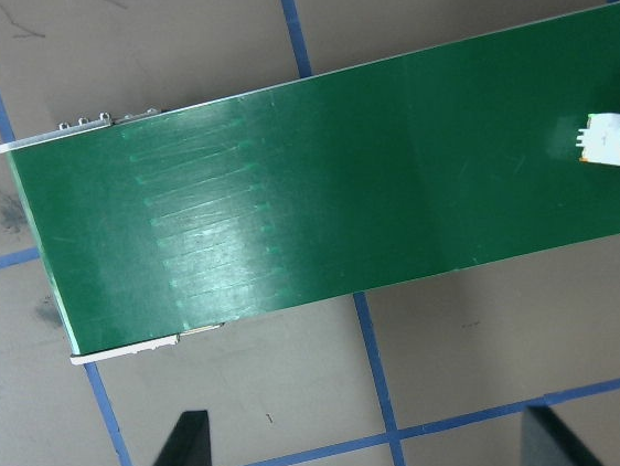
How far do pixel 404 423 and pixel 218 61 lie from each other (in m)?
0.344

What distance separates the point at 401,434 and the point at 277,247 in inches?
8.73

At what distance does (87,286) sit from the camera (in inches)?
14.29

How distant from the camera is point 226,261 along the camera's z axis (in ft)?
1.171

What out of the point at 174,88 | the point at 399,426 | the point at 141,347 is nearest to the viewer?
the point at 141,347

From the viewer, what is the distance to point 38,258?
1.416 feet

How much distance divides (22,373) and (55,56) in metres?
0.270

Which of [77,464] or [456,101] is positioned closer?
[456,101]

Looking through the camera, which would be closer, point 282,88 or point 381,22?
point 282,88

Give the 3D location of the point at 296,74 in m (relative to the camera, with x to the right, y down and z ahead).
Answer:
(-0.011, -0.124, 0.398)

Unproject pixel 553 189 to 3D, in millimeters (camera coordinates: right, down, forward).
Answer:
(166, -30, 343)

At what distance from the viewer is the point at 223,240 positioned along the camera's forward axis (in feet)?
1.164

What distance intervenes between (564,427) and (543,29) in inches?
11.08

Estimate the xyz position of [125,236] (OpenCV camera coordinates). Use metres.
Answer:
(-0.127, 0.003, 0.356)

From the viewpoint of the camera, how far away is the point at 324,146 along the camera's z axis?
34.2 cm

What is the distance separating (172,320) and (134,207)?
0.276 feet

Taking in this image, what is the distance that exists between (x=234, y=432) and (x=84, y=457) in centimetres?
13.9

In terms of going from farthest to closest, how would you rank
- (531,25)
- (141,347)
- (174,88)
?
(174,88), (141,347), (531,25)

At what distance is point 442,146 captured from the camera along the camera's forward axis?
1.115ft

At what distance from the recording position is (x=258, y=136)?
1.120 ft

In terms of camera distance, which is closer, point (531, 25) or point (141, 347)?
point (531, 25)

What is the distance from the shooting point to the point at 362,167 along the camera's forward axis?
34.4cm

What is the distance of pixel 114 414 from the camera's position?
0.456 meters
